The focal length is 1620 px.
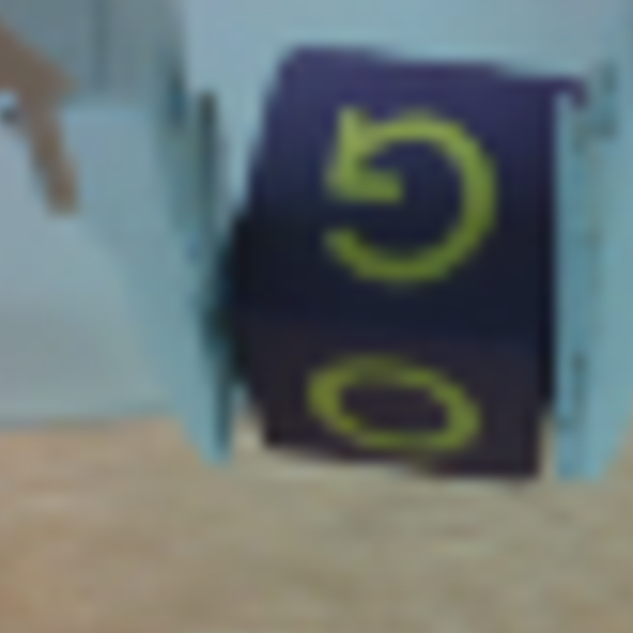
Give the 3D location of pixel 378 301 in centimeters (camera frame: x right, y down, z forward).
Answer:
(0.7, -0.2, 17.8)

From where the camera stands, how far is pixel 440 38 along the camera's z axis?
35.9cm

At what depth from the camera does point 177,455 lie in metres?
0.422

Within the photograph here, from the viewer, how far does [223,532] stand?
40.4cm

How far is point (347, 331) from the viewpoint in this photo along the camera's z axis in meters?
0.177

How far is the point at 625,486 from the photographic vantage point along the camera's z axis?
0.385 m

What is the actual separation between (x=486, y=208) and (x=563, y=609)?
20.8 cm

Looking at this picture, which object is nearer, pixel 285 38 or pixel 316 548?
pixel 285 38

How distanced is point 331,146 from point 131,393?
0.253 metres

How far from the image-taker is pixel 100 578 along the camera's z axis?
0.404 metres

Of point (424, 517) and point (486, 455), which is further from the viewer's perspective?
point (424, 517)

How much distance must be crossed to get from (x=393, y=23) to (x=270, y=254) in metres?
0.186

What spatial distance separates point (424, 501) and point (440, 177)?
0.223 m

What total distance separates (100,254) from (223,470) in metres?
0.064

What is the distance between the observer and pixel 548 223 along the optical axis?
177mm

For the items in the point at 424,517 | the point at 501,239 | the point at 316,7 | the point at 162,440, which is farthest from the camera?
the point at 162,440

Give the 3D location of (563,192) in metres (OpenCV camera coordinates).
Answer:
(0.027, -0.014, 0.178)

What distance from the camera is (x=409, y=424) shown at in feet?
0.635

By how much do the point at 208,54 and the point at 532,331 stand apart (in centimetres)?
21.0

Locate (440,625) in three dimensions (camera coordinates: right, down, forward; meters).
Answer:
(0.029, 0.072, 0.374)

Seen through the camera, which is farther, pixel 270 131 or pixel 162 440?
pixel 162 440

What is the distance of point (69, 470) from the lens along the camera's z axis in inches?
16.85

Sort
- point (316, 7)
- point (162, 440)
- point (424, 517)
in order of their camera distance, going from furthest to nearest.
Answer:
point (162, 440), point (424, 517), point (316, 7)
